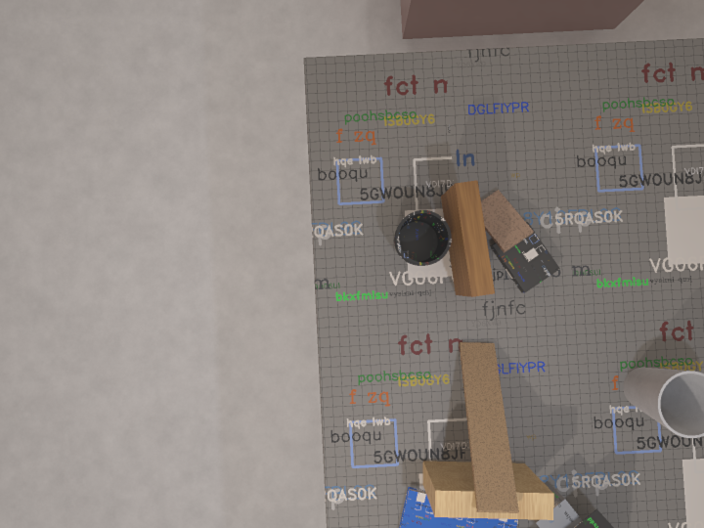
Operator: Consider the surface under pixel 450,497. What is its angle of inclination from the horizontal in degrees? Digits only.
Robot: 0
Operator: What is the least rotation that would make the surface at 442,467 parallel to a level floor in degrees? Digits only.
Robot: 90
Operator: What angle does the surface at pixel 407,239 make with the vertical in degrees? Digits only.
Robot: 90
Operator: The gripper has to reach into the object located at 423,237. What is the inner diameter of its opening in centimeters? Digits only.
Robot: 6.2
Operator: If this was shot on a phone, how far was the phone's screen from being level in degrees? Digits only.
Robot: 2
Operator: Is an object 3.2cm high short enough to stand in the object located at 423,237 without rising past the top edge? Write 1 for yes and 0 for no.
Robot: 1
